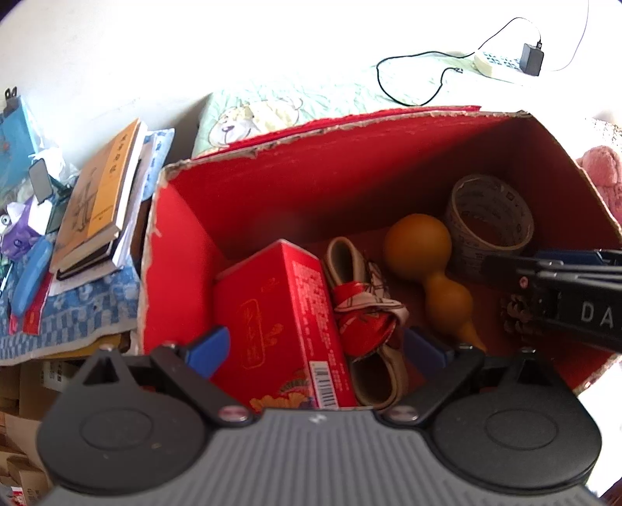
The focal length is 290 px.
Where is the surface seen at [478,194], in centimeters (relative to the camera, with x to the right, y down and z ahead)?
(15.0, -6.1, 24.1)

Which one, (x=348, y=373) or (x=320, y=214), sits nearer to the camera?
(x=348, y=373)

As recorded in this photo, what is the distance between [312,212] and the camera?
0.776 feet

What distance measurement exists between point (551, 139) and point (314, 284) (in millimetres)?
214

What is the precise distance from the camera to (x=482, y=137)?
0.189 metres

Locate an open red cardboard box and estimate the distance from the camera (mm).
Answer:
(177,273), 164 mm

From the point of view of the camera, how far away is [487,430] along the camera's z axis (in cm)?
4.7

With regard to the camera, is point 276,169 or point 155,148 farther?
point 155,148

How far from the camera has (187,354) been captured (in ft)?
0.308

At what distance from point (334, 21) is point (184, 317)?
1.806 feet

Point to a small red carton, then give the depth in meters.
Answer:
(272,323), 0.171 meters

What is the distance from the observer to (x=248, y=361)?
0.172 metres

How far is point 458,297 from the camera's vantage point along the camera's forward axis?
0.197 meters

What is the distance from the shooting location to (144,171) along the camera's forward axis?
1.260 feet

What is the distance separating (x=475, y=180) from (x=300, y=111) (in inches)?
11.26

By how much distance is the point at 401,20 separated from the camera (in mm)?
410

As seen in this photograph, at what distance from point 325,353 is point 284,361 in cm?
2.6

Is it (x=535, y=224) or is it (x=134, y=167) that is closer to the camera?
(x=535, y=224)

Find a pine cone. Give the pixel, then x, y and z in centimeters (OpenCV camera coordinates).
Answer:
(515,317), at (15.5, 4.7, 18.8)

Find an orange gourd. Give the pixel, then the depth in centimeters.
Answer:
(424,253), 20.7 centimeters

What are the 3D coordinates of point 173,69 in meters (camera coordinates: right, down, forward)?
(-0.287, -0.368, 0.416)
